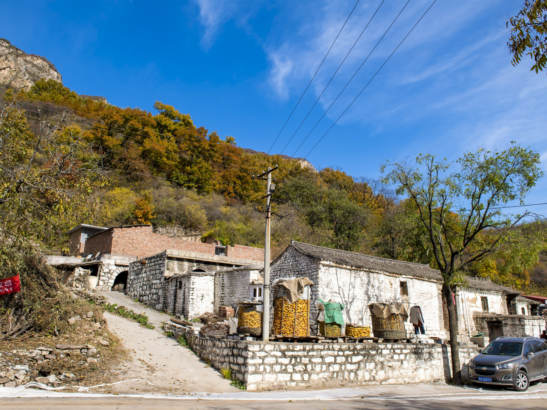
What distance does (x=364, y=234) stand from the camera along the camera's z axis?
3306 cm

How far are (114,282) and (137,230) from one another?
347cm

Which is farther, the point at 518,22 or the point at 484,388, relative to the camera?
the point at 484,388

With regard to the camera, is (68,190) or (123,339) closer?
(68,190)

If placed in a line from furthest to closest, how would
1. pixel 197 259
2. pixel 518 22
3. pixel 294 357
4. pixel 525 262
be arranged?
pixel 197 259 → pixel 525 262 → pixel 294 357 → pixel 518 22

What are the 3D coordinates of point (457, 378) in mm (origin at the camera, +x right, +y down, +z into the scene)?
(6186, 5853, 11647)

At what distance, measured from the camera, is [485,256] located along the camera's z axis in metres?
14.0

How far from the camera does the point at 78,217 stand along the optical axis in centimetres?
945

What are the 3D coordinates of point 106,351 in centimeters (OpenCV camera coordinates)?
(-481, 422, 990)

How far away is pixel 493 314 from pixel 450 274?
1649cm

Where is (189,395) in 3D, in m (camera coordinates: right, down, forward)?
(-1.87, 4.24, 7.67)

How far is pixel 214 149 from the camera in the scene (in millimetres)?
41912

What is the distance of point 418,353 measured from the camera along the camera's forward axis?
36.9ft

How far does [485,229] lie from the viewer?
16.6 m

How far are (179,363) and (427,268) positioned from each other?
1840 cm

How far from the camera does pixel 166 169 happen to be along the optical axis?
3758cm

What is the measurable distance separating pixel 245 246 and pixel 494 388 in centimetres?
2022

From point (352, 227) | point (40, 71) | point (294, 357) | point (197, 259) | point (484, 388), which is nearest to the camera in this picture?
point (294, 357)

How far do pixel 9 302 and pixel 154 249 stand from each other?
13706mm

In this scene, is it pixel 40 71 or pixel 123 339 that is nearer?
pixel 123 339

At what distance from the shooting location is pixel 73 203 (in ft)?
29.4

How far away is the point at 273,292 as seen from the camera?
540 inches

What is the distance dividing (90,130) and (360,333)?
3638 cm
